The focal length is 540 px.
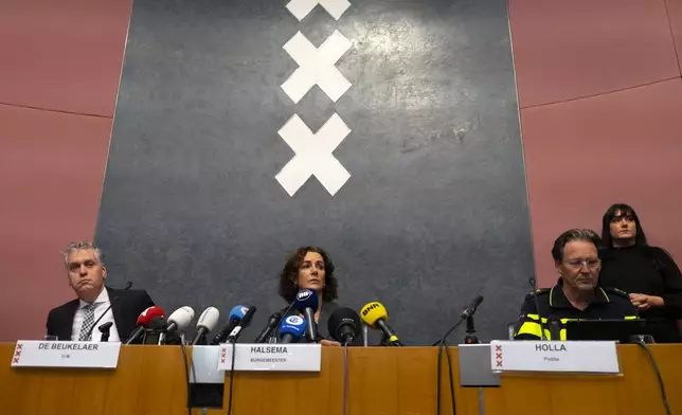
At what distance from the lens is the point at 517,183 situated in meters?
3.18

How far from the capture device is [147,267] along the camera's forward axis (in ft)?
10.5

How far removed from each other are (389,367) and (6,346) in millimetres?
1192

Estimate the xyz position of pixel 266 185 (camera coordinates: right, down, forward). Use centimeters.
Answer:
(-47, -14, 339)

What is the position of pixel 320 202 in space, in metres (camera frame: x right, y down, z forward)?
(-0.13, -0.03, 3.33)

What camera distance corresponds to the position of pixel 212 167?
11.3ft

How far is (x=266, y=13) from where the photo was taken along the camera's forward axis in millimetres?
3857

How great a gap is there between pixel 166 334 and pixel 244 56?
2436 millimetres

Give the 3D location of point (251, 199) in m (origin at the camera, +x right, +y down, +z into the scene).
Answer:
(-0.56, -0.05, 3.36)

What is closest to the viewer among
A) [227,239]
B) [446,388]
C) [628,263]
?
[446,388]

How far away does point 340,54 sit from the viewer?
3707mm

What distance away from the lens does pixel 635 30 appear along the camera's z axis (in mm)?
3309

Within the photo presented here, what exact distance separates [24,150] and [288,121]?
1.65 meters

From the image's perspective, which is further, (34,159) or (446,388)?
(34,159)

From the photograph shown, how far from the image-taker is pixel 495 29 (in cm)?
361

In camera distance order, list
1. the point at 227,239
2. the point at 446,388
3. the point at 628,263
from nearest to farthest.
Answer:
the point at 446,388
the point at 628,263
the point at 227,239

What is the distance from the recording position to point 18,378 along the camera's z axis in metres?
1.61

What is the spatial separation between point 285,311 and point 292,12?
8.67ft

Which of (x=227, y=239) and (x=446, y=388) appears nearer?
(x=446, y=388)

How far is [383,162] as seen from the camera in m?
3.38

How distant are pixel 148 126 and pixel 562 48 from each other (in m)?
2.73

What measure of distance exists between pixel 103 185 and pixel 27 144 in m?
0.55
